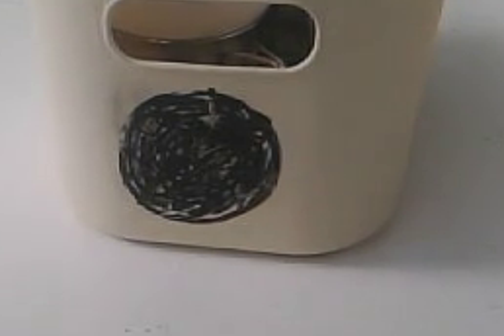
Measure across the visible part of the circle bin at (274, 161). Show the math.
True size ≈ 15.2 cm
Edges: (42, 68), (428, 68)
Apparent size = 428 − 42 = 386 px
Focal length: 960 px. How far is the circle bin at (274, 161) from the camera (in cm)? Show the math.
Distance = focal length × true size ÷ apparent size = 960 × 15.2 ÷ 386 = 37.8 cm
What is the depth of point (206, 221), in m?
0.41
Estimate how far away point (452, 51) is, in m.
0.58
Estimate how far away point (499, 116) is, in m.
0.52
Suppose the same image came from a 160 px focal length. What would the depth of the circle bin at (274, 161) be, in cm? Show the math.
Distance = focal length × true size ÷ apparent size = 160 × 15.2 ÷ 386 = 6.3 cm
